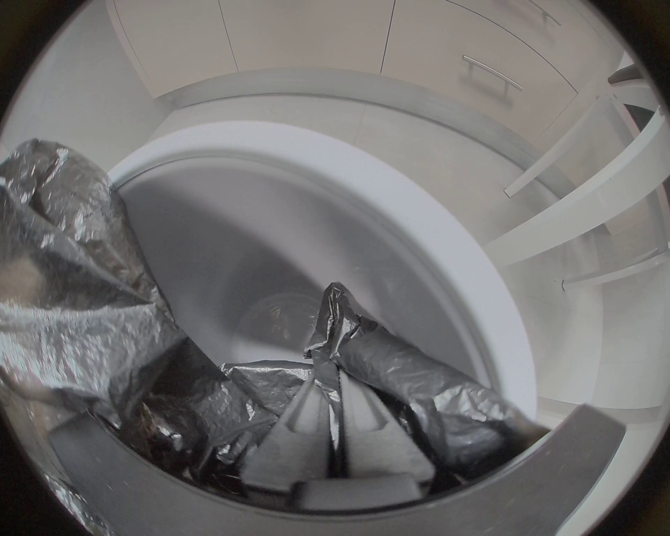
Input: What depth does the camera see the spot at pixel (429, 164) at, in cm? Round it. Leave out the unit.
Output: 35
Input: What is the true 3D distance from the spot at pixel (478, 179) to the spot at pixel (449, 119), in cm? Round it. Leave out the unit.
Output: 21
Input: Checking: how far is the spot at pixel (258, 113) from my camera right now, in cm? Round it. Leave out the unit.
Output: 38
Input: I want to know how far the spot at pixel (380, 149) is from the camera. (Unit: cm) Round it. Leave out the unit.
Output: 36
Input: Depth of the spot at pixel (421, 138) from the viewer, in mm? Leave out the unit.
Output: 376
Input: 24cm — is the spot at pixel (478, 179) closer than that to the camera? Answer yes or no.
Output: No.
